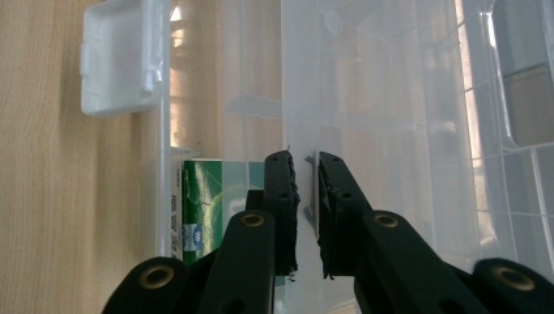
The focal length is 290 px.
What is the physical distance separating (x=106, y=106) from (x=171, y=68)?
9.9 cm

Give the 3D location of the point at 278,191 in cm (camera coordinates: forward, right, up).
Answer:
(8.1, 0.1, -1.0)

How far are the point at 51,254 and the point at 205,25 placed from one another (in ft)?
0.737

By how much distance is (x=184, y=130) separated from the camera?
24.6 cm

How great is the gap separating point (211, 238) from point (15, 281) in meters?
0.125

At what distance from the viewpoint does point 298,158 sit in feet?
0.362

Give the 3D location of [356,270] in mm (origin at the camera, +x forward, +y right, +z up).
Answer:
(72, 20, -29)

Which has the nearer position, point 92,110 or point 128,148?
point 92,110

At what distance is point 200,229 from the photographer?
0.168 meters

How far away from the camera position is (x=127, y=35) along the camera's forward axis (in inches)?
6.47

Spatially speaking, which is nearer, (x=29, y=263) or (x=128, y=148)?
(x=29, y=263)

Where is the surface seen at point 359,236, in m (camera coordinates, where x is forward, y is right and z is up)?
(0.071, 0.021, -0.020)

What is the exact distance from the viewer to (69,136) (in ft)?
0.657

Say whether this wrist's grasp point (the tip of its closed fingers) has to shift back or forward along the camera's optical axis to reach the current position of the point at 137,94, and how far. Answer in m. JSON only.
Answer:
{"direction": "forward", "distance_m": 0.041}

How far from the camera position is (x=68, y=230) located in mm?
193

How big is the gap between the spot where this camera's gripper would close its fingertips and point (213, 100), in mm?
178

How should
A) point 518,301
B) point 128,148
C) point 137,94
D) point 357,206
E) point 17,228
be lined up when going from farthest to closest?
point 128,148 > point 17,228 > point 137,94 > point 357,206 > point 518,301

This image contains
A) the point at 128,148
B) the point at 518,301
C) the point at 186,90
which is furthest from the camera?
the point at 186,90

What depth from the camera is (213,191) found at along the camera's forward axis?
0.174 metres

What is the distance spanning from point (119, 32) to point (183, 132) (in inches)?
3.72

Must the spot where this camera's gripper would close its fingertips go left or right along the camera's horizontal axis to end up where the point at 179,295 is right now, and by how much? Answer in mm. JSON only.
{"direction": "left", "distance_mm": 27}

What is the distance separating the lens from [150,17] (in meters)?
0.147

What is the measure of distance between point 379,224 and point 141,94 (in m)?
0.135

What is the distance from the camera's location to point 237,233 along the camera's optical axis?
0.216 feet

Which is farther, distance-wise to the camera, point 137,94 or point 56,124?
point 56,124

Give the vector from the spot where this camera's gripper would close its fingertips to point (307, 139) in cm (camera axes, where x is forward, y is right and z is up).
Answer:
(0.1, 0.4, 1.3)

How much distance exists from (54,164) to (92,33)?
92mm
